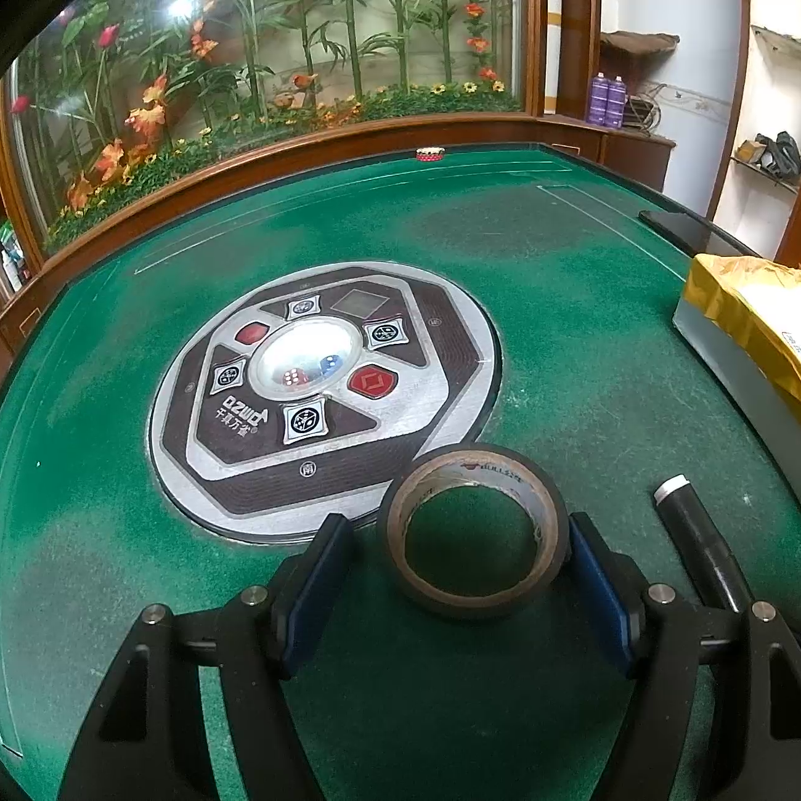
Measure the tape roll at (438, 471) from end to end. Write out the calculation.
True size ≈ 5.1 cm
Edges: (394, 575), (553, 483)
Size in pixels = sqrt((553 - 394)^2 + (575 - 483)^2) = 184 px
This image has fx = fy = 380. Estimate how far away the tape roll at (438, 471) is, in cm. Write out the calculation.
Distance from the camera = focal length * true size / size in pixels = 380 * 5.1 / 184 = 10.5 cm
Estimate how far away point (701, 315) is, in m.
0.15
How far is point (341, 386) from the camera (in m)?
0.15
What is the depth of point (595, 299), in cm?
19.1
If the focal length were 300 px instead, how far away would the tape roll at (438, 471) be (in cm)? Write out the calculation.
Distance from the camera = focal length * true size / size in pixels = 300 * 5.1 / 184 = 8.3 cm
